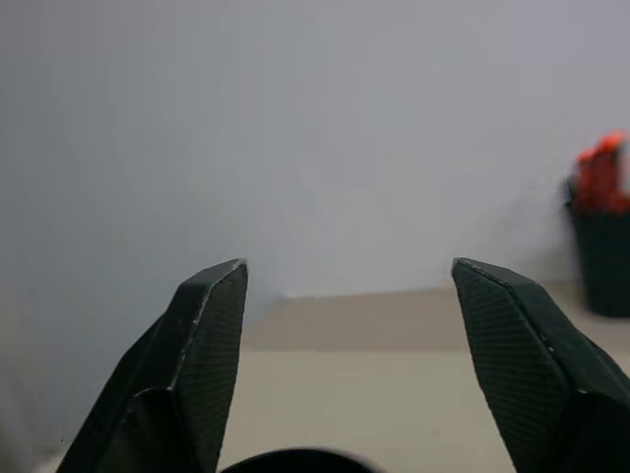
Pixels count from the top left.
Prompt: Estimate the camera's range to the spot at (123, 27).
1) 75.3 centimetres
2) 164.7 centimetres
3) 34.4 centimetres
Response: 1)

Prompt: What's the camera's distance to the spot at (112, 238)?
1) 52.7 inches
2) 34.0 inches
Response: 2)

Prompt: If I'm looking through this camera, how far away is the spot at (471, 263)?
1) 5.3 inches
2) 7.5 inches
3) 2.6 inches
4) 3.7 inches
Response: 4)

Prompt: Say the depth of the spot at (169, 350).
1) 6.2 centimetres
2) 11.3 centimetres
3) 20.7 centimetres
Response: 1)

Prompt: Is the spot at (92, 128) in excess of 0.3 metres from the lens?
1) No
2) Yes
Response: 2)

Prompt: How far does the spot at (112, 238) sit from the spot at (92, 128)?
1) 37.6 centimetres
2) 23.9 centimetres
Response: 2)

